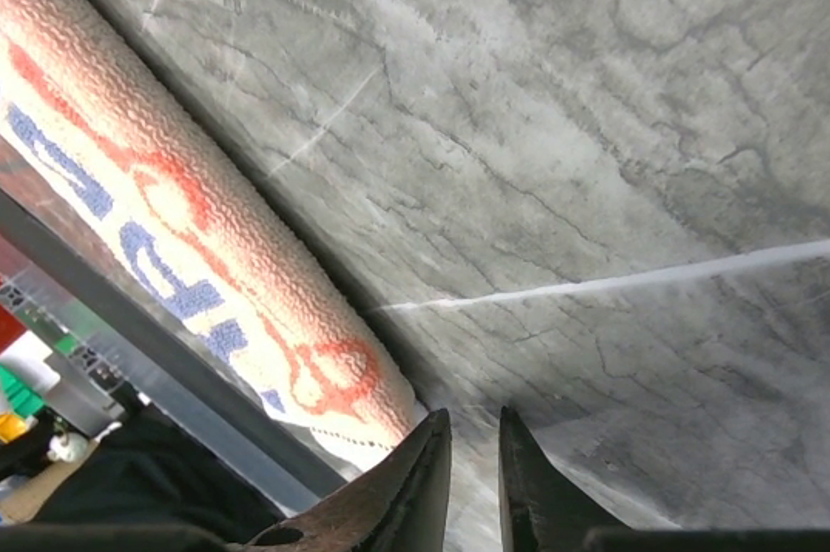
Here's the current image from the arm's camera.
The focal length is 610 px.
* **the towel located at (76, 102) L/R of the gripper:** left
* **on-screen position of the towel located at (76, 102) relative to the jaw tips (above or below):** above
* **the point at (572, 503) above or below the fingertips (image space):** below
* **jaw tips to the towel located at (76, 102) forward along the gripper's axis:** 41 millimeters
